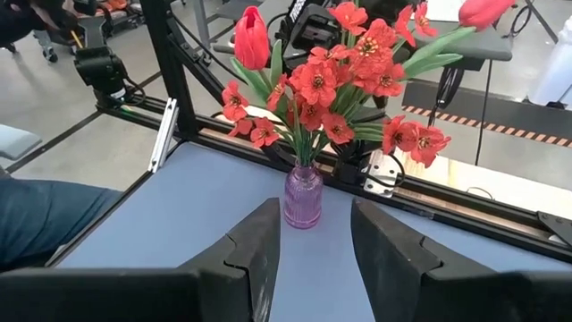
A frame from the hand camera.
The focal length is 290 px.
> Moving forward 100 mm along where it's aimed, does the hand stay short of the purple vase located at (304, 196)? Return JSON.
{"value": true}
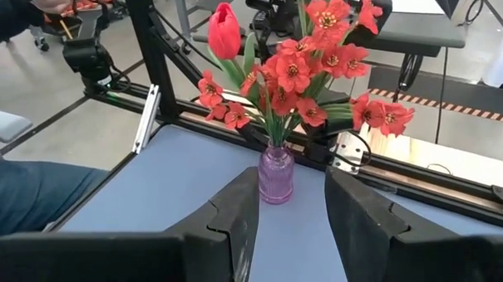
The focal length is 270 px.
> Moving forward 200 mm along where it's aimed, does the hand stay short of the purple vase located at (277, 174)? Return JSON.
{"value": true}
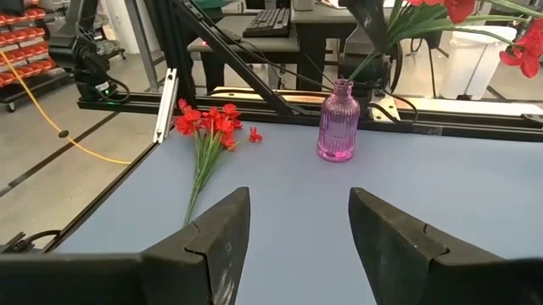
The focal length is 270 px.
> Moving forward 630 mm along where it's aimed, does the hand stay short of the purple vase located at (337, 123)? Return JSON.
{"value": false}
